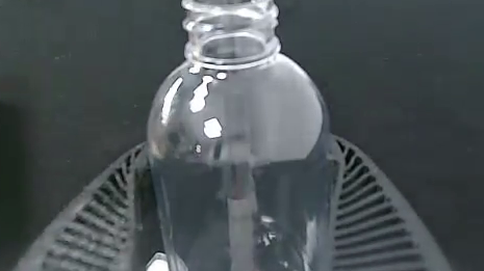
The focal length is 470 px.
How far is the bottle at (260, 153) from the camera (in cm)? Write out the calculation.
Physical span: about 4.2 cm
Endpoints: (149, 153), (329, 153)
Span in pixels = 329 - 149 = 180 px
Distance from the camera = focal length * physical span / span in pixels = 470 * 4.2 / 180 = 11.0 cm
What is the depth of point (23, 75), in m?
0.36
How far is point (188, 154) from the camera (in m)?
0.10
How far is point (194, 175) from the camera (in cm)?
10.5
